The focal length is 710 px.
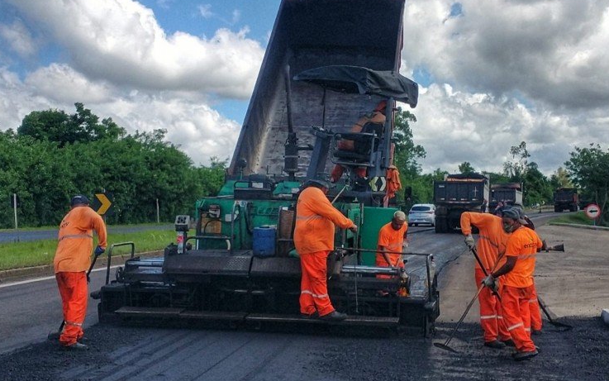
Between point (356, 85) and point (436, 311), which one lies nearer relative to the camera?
point (436, 311)

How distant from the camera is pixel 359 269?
7.55 meters

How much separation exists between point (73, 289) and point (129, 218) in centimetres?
3556

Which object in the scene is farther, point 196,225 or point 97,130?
point 97,130

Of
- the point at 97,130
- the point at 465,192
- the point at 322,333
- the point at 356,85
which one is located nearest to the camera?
the point at 322,333

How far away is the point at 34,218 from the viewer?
3589 centimetres

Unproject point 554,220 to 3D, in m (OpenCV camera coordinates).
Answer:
(16.20, 1.93, 45.87)

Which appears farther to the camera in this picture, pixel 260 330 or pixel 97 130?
pixel 97 130

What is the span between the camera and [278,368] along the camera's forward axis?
6101mm

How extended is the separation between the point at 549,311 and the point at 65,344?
20.9 ft

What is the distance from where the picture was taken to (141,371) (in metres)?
5.88

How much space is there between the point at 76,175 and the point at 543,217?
36079 millimetres

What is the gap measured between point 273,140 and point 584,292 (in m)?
5.81

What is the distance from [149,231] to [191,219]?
20.8 metres

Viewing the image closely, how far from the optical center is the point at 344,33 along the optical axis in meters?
12.5

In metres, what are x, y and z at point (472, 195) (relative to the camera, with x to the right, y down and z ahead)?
(7.16, 0.21, 30.22)

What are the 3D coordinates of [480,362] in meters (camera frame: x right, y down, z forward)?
(1.64, 1.61, 6.60)

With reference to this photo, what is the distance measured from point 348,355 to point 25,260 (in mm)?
10420

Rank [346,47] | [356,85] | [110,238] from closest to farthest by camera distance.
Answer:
[356,85], [346,47], [110,238]

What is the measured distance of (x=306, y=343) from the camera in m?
7.21

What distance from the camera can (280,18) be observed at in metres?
12.1

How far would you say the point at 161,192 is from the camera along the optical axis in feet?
140

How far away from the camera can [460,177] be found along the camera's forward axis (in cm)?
3148
